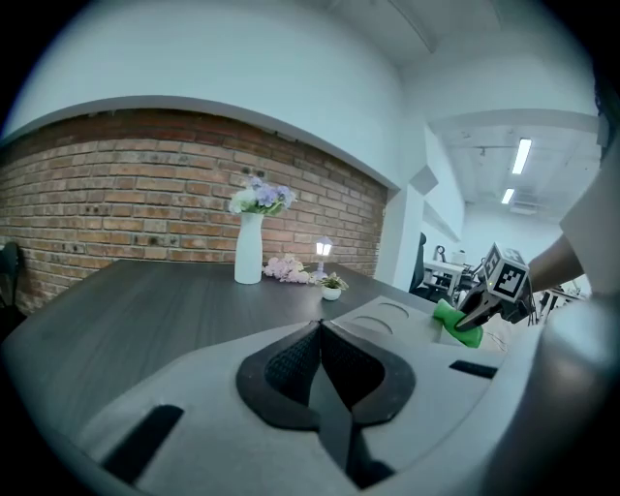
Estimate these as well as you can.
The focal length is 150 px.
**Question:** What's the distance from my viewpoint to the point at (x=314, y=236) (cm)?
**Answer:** About 86.9 centimeters

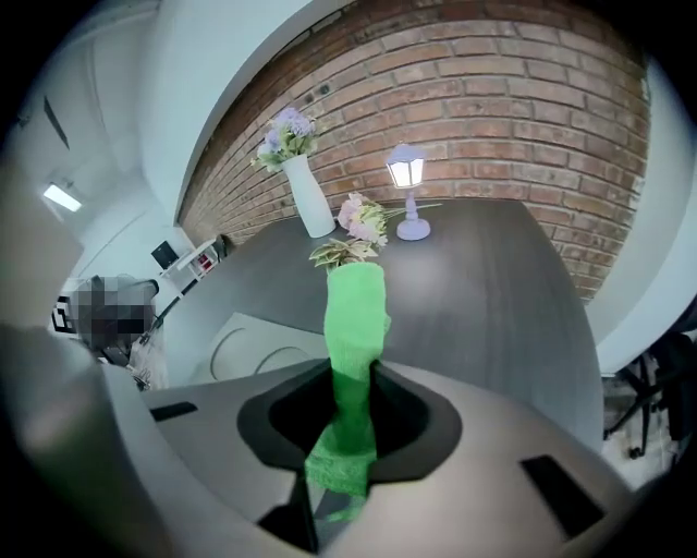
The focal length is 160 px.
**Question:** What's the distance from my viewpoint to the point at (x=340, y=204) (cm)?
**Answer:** About 66.2 centimeters

